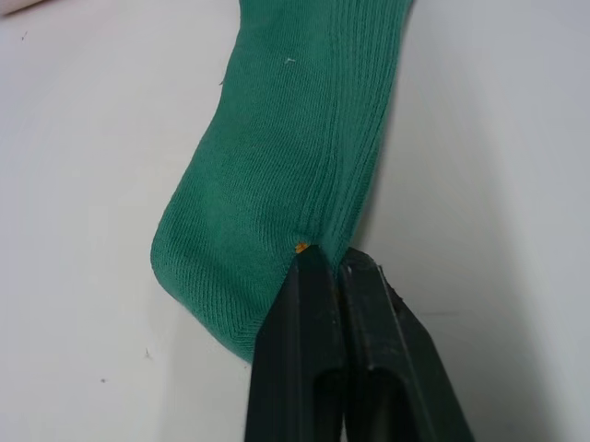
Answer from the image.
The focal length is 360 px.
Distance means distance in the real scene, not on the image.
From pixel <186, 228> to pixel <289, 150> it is 4.0 cm.
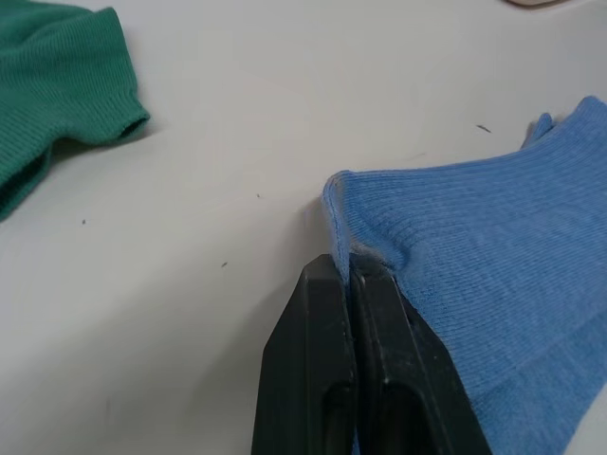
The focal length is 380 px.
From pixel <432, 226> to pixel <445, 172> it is 2.7 cm.
